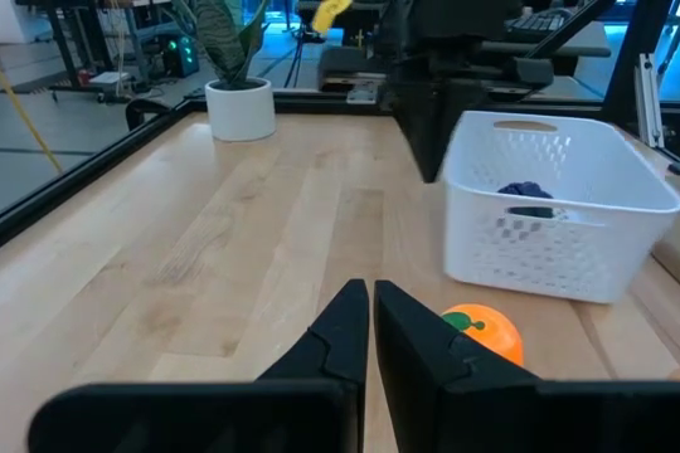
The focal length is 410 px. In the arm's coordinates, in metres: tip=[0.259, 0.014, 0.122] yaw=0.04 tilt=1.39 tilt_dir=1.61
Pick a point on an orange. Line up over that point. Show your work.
Orange: pixel (474, 318)
Spot straight below the gripper: below the picture
Offset right in the picture ≈ 0.069 m
Offset up in the picture ≈ 0.089 m
Picture right, in the arm's axes = (cos(yaw), sin(yaw)) = (cos(0.04), sin(0.04)) = (0.999, 0.040)
Picture up, in the arm's axes = (-sin(yaw), cos(yaw)) = (-0.040, 0.999)
Move = offset right · picture right + offset up · picture up = 0.069 · (0.999, 0.040) + 0.089 · (-0.040, 0.999) = (0.065, 0.092) m
Target = tip + move = (0.259, 0.014) + (0.065, 0.092) = (0.324, 0.106) m
Length of the move = √(0.065² + 0.092²) = 0.113 m
Lined up before moving (within 0.02 m)? 0.113 ≥ 0.02, so no
